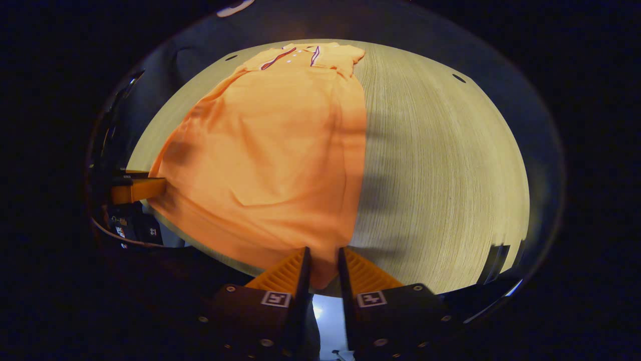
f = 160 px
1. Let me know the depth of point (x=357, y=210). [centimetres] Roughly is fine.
13 centimetres
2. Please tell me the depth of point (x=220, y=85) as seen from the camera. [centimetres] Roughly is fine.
21 centimetres
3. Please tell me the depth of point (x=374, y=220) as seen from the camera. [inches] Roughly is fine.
5 inches
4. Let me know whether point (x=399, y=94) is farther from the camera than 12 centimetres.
yes
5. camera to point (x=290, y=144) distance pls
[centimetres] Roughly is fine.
15 centimetres
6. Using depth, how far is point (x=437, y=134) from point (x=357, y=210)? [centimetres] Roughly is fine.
15 centimetres
